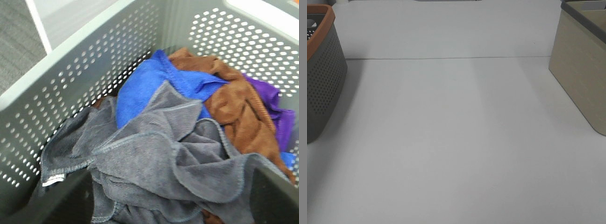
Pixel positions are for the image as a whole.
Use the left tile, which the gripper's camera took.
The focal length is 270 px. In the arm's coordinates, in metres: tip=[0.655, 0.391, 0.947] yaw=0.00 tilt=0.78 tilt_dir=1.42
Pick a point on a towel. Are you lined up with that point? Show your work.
Towel: pixel (162, 162)
Going straight down, the gripper lands at: (144, 211)
Offset right in the image ≈ 0.012 m
Offset up in the image ≈ 0.040 m
Image right, in the arm's axes = (cos(yaw), sin(yaw)) = (cos(0.00), sin(0.00)) = (1.000, 0.000)
Image up, in the arm's axes = (-sin(yaw), cos(yaw)) = (0.000, 1.000)
Move = offset right · image right + offset up · image up = 0.012 · (1.000, 0.000) + 0.040 · (0.000, 1.000) = (0.012, 0.040) m
Target = tip + move = (0.655, 0.391) + (0.012, 0.040) = (0.667, 0.431) m
Length of the move = √(0.012² + 0.040²) = 0.042 m
Lined up (within 0.02 m)? 0.042 ≥ 0.02, so no
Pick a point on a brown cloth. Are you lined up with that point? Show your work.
Brown cloth: pixel (243, 108)
Going straight down, the gripper lands at: (144, 211)
Offset right in the image ≈ 0.123 m
Offset up in the image ≈ 0.130 m
Image right, in the arm's axes = (cos(yaw), sin(yaw)) = (cos(0.00), sin(0.00)) = (1.000, 0.000)
Image up, in the arm's axes = (-sin(yaw), cos(yaw)) = (0.000, 1.000)
Move = offset right · image right + offset up · image up = 0.123 · (1.000, 0.000) + 0.130 · (0.000, 1.000) = (0.123, 0.130) m
Target = tip + move = (0.655, 0.391) + (0.123, 0.130) = (0.778, 0.521) m
Length of the move = √(0.123² + 0.130²) = 0.179 m
Lined up (within 0.02 m)? 0.179 ≥ 0.02, so no
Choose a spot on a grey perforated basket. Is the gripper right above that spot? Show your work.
Grey perforated basket: pixel (65, 92)
Going straight down, the gripper lands at: (144, 211)
Offset right in the image ≈ -0.085 m
Offset up in the image ≈ 0.108 m
Image right, in the arm's axes = (cos(yaw), sin(yaw)) = (cos(0.00), sin(0.00)) = (1.000, 0.000)
Image up, in the arm's axes = (-sin(yaw), cos(yaw)) = (0.000, 1.000)
Move = offset right · image right + offset up · image up = -0.085 · (1.000, 0.000) + 0.108 · (0.000, 1.000) = (-0.085, 0.108) m
Target = tip + move = (0.655, 0.391) + (-0.085, 0.108) = (0.570, 0.499) m
Length of the move = √((-0.085)² + 0.108²) = 0.137 m
Lined up (within 0.02 m)? 0.137 ≥ 0.02, so no
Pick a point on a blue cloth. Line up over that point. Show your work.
Blue cloth: pixel (143, 87)
Going straight down, the gripper lands at: (144, 211)
Offset right in the image ≈ -0.008 m
Offset up in the image ≈ 0.143 m
Image right, in the arm's axes = (cos(yaw), sin(yaw)) = (cos(0.00), sin(0.00)) = (1.000, 0.000)
Image up, in the arm's axes = (-sin(yaw), cos(yaw)) = (0.000, 1.000)
Move = offset right · image right + offset up · image up = -0.008 · (1.000, 0.000) + 0.143 · (0.000, 1.000) = (-0.008, 0.143) m
Target = tip + move = (0.655, 0.391) + (-0.008, 0.143) = (0.647, 0.534) m
Length of the move = √((-0.008)² + 0.143²) = 0.143 m
Lined up before the move (within 0.02 m)? 0.143 ≥ 0.02, so no
